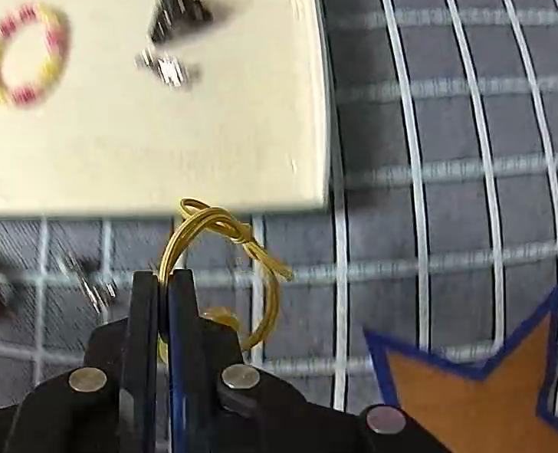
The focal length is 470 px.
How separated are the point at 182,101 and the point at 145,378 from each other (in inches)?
7.14

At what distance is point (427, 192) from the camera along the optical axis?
22.0 centimetres

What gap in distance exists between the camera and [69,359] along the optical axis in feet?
0.731

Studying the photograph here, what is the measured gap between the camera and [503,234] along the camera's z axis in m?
0.214

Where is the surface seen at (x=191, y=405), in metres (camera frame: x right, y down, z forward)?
(-0.014, 0.031, 0.076)

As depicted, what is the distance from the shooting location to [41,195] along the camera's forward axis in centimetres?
23.5

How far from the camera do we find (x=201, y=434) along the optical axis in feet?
0.236

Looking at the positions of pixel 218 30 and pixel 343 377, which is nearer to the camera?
pixel 343 377

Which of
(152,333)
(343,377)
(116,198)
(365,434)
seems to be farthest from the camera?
(116,198)

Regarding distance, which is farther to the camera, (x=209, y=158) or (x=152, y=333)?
(x=209, y=158)

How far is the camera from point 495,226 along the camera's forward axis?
21.4 cm

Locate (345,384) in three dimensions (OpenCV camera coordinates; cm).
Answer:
(3.3, 7.3, 21.0)

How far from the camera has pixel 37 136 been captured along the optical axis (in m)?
0.240

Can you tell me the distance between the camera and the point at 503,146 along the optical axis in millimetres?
220

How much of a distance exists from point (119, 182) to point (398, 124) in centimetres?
14.5

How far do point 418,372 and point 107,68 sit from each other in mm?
228

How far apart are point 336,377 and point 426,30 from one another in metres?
0.180

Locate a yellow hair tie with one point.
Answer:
(221,251)
